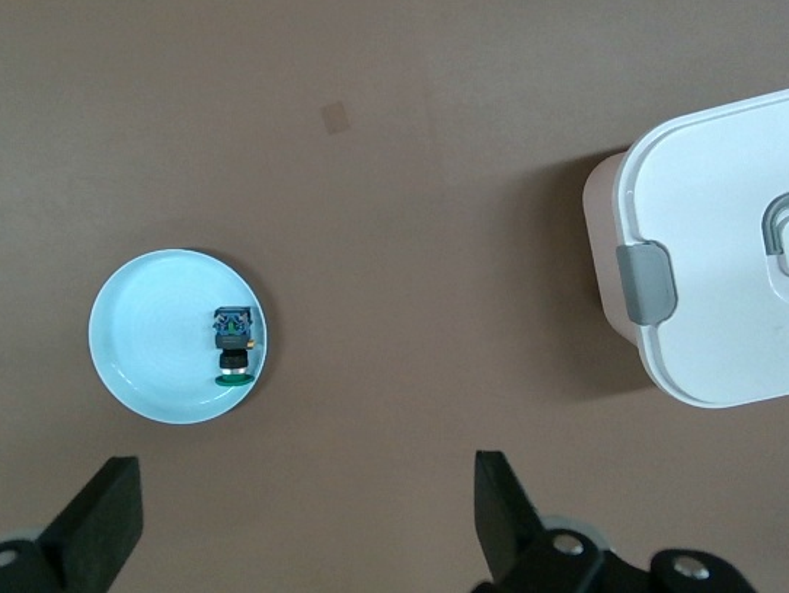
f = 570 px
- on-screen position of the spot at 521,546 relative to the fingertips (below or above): Below
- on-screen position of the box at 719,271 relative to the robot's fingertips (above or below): Above
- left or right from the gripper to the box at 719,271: Right
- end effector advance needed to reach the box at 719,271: 27 centimeters
